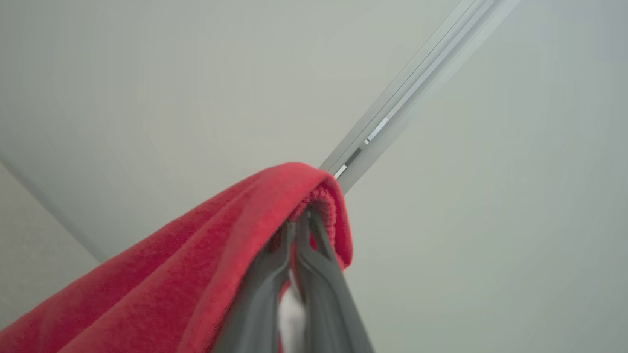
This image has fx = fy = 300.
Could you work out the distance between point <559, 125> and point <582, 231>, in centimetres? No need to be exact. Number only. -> 20
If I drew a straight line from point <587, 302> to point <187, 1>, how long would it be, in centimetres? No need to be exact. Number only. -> 97
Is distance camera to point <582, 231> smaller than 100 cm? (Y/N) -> Y
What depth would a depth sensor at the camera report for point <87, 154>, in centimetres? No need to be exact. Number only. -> 63
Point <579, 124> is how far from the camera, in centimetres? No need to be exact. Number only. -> 55
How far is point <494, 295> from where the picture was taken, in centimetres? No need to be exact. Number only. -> 60
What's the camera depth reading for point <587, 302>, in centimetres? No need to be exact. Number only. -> 59
